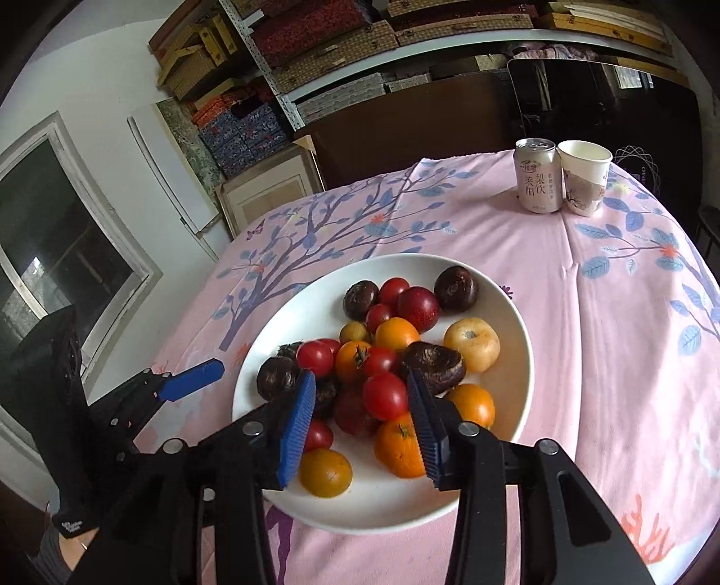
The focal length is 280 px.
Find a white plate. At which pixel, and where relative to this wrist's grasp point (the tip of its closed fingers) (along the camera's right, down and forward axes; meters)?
[504,396], offset (0.095, 0.024, 0.033)

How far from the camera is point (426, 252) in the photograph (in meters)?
0.33

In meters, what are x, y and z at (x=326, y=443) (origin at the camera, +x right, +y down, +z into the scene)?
(-0.026, 0.101, 0.185)

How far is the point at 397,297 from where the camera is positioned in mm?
251

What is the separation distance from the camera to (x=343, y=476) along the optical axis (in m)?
0.16

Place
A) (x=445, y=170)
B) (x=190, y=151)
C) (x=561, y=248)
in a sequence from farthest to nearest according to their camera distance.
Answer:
(x=190, y=151)
(x=445, y=170)
(x=561, y=248)

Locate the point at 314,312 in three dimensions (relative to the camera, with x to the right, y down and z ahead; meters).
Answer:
(-0.052, 0.007, 0.301)

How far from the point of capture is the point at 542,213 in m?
0.29

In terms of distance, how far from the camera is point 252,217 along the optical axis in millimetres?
1330

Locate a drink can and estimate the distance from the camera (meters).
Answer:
(538, 181), 0.262 meters

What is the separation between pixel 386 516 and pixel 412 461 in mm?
42

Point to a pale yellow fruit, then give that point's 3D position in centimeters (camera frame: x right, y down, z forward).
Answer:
[471,343], at (7.6, 2.6, 18.2)

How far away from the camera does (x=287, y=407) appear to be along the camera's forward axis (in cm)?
9.1

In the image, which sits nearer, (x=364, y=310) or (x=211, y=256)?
(x=364, y=310)

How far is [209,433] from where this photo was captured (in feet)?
0.86

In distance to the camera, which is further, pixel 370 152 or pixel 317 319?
pixel 370 152

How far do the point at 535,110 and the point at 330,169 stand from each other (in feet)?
2.90

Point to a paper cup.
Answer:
(585, 178)

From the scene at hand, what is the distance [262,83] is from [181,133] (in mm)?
534

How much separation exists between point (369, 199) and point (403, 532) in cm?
49.1

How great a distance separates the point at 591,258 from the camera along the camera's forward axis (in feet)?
0.70
